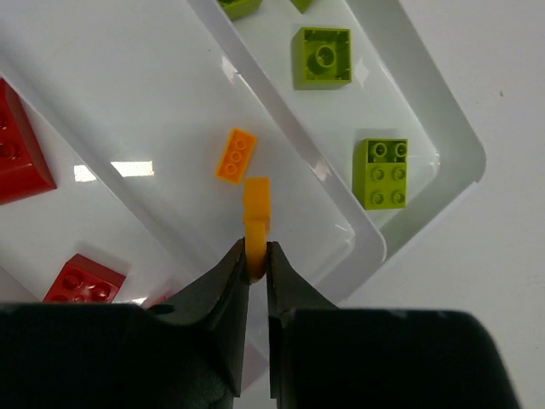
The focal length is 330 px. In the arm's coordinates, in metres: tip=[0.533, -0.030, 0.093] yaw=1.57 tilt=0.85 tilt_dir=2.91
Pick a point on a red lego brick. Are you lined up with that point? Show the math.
Red lego brick: pixel (25, 176)
Going straight down, the gripper lands at: (258, 246)
Error right in the picture ≈ -0.114 m
Error up in the picture ≈ 0.031 m
Picture right, in the arm's axes = (cos(yaw), sin(yaw)) = (cos(1.57), sin(1.57)) = (0.001, 1.000)
Picture up, in the arm's axes = (-sin(yaw), cos(yaw)) = (-1.000, 0.001)
Move = error right × picture right + error up × picture up = -0.114 × (0.001, 1.000) + 0.031 × (-1.000, 0.001) = (-0.031, -0.114) m
Goal = tip + move = (0.533, -0.030) + (-0.031, -0.114) = (0.502, -0.144) m
Length of the move = √((-0.031)² + (-0.114)²) = 0.118 m
Lined up (within 0.02 m)? 0.118 ≥ 0.02, so no
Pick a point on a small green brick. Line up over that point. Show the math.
Small green brick: pixel (379, 166)
Going straight down, the gripper lands at: (258, 246)
Error right in the picture ≈ 0.094 m
Error up in the picture ≈ 0.039 m
Picture right, in the arm's axes = (cos(yaw), sin(yaw)) = (cos(1.57), sin(1.57)) = (0.001, 1.000)
Picture up, in the arm's axes = (-sin(yaw), cos(yaw)) = (-1.000, 0.001)
Move = error right × picture right + error up × picture up = 0.094 × (0.001, 1.000) + 0.039 × (-1.000, 0.001) = (-0.039, 0.094) m
Goal = tip + move = (0.533, -0.030) + (-0.039, 0.094) = (0.494, 0.064) m
Length of the move = √((-0.039)² + 0.094²) = 0.102 m
Lined up to begin with (within 0.02 m)? 0.102 ≥ 0.02, so no
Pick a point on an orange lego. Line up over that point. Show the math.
Orange lego: pixel (233, 164)
Going straight down, the gripper lands at: (258, 246)
Error right in the picture ≈ -0.003 m
Error up in the picture ≈ 0.040 m
Picture right, in the arm's axes = (cos(yaw), sin(yaw)) = (cos(1.57), sin(1.57)) = (0.001, 1.000)
Picture up, in the arm's axes = (-sin(yaw), cos(yaw)) = (-1.000, 0.001)
Move = error right × picture right + error up × picture up = -0.003 × (0.001, 1.000) + 0.040 × (-1.000, 0.001) = (-0.040, -0.003) m
Goal = tip + move = (0.533, -0.030) + (-0.040, -0.003) = (0.493, -0.033) m
Length of the move = √((-0.040)² + (-0.003)²) = 0.040 m
Lined up to begin with (within 0.02 m)? 0.040 ≥ 0.02, so no
